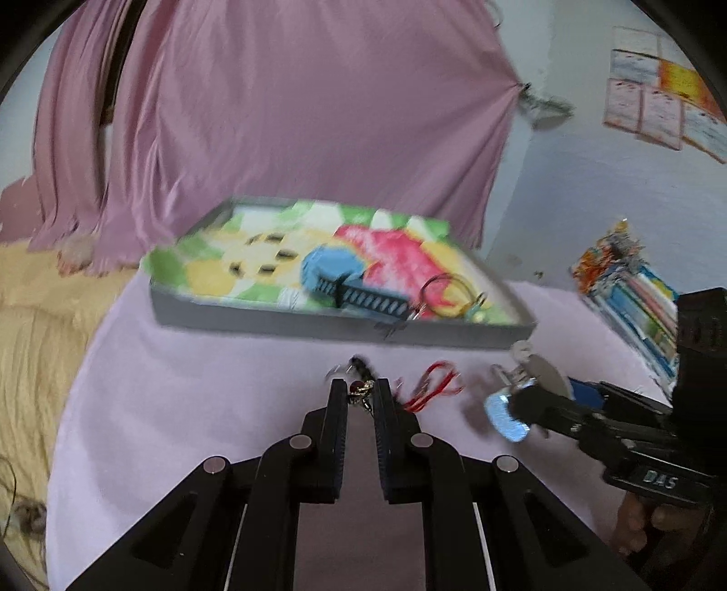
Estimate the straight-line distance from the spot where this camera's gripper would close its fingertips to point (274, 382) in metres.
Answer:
0.068

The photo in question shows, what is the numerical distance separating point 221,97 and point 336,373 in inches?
37.49

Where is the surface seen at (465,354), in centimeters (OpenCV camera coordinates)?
(9.6, 3.4, 23.8)

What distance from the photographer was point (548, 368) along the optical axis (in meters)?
0.137

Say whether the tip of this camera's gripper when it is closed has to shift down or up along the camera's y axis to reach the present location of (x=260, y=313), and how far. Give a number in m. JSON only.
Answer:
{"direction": "up", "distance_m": 0.037}

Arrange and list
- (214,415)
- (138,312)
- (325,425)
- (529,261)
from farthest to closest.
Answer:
(529,261), (138,312), (214,415), (325,425)

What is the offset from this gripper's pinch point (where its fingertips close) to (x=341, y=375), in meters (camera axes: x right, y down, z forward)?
(-0.013, 0.006, 0.059)

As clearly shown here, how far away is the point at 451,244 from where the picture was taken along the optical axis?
415 mm

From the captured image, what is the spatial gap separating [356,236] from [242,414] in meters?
0.294

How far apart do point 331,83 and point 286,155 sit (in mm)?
313

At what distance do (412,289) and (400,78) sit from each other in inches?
37.55

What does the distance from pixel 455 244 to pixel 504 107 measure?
103.7 centimetres

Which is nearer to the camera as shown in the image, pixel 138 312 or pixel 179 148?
pixel 138 312

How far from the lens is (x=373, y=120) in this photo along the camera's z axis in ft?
2.710

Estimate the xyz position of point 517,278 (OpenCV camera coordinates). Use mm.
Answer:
(807, -196, 1262)

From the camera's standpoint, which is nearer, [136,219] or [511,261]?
[136,219]

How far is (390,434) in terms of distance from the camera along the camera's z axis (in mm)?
82

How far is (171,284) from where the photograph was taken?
188 millimetres

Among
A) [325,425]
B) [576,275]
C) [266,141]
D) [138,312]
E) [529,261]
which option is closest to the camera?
[325,425]

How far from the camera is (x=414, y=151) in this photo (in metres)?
0.925

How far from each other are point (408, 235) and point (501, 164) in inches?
44.97

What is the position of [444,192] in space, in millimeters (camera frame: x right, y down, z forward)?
(345, -506, 1025)

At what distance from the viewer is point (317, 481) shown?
67 millimetres

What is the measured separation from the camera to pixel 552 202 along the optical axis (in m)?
1.013

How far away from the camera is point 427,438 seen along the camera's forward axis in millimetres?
78

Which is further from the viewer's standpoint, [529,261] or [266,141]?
[529,261]

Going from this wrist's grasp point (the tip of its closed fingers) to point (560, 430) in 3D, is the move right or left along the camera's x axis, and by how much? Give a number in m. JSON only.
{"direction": "right", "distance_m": 0.101}
